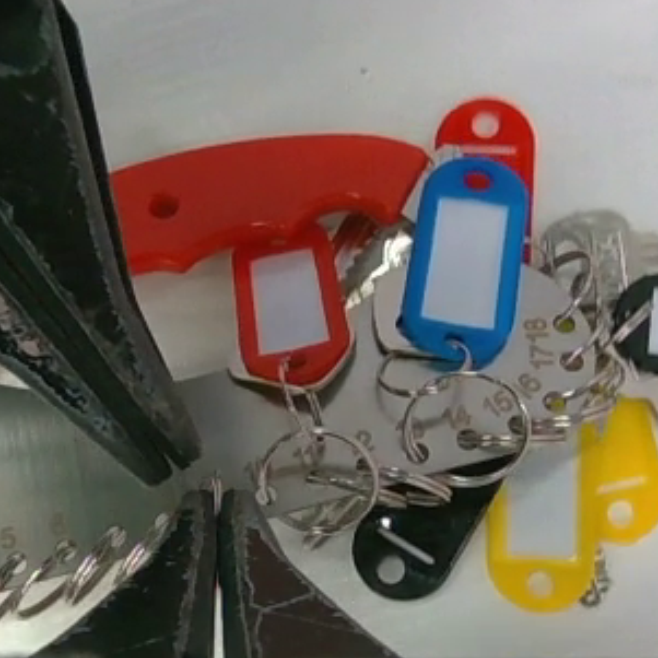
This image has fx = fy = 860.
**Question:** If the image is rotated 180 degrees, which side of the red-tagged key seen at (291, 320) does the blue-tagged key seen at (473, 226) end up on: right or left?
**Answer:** Left

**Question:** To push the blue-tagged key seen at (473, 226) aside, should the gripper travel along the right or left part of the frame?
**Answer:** Right

